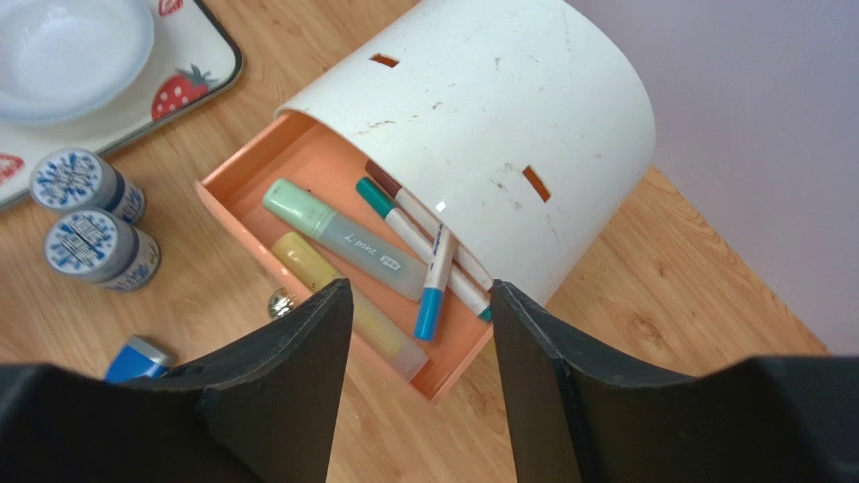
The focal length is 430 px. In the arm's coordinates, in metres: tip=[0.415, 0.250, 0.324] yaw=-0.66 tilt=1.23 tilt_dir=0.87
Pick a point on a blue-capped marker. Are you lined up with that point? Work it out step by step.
Blue-capped marker: pixel (438, 263)
Where the gripper would land if lowered vertically: (404, 333)
Error right in the image ≈ 0.020 m
Error up in the image ≈ 0.042 m
Image right, in the arm's axes = (cos(yaw), sin(yaw)) = (cos(-0.66), sin(-0.66)) = (0.790, -0.613)
Image up, in the arm's axes = (-sin(yaw), cos(yaw)) = (0.613, 0.790)
Move = error right * image right + error up * image up = 0.020 * (0.790, -0.613) + 0.042 * (0.613, 0.790) = (0.042, 0.021) m
Target = tip + move = (0.415, 0.250) + (0.042, 0.021) = (0.457, 0.271) m
Distance to move = sqrt(0.042^2 + 0.021^2) = 0.047 m
Lined up (within 0.02 m)? 0.047 >= 0.02, so no
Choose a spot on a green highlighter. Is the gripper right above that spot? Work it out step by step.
Green highlighter: pixel (343, 240)
Where the gripper would land if lowered vertically: (404, 333)
Error right in the image ≈ -0.038 m
Error up in the image ≈ 0.055 m
Image right, in the arm's axes = (cos(yaw), sin(yaw)) = (cos(-0.66), sin(-0.66)) = (0.790, -0.613)
Image up, in the arm's axes = (-sin(yaw), cos(yaw)) = (0.613, 0.790)
Move = error right * image right + error up * image up = -0.038 * (0.790, -0.613) + 0.055 * (0.613, 0.790) = (0.004, 0.067) m
Target = tip + move = (0.415, 0.250) + (0.004, 0.067) = (0.419, 0.317) m
Distance to move = sqrt(0.004^2 + 0.067^2) = 0.067 m
Lined up (within 0.02 m)? 0.067 >= 0.02, so no
